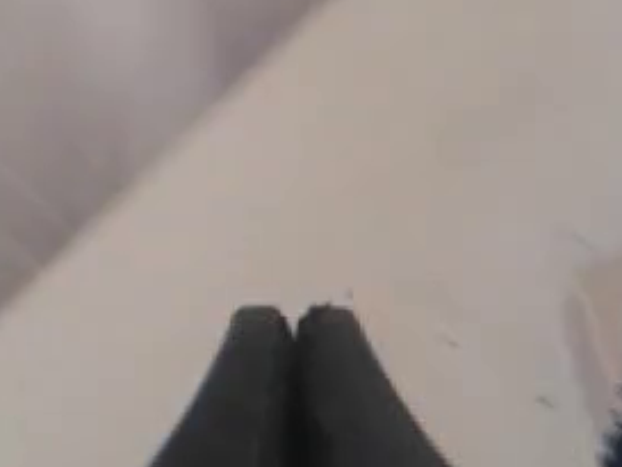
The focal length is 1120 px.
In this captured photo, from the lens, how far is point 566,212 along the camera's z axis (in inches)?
23.98

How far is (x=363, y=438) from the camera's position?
3.58 inches

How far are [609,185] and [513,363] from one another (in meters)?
0.11

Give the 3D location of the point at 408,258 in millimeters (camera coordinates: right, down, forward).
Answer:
(55, 14, 639)

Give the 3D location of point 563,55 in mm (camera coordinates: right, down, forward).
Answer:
(154, -108, 681)

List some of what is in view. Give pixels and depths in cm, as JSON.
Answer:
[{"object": "tray", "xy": [588, 324], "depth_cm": 54.0}]

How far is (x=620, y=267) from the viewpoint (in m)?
0.56

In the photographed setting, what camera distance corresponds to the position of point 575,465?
1.720ft

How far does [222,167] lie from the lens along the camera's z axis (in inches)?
29.79

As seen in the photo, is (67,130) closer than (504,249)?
No

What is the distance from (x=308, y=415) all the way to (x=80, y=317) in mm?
661

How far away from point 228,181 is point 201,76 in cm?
12.8

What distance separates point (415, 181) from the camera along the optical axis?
2.199 ft

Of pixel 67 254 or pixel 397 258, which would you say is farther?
pixel 67 254

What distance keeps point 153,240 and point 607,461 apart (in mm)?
349

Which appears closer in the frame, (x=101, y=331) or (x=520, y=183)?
(x=520, y=183)

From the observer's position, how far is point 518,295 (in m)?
0.59

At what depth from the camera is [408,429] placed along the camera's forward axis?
0.09m
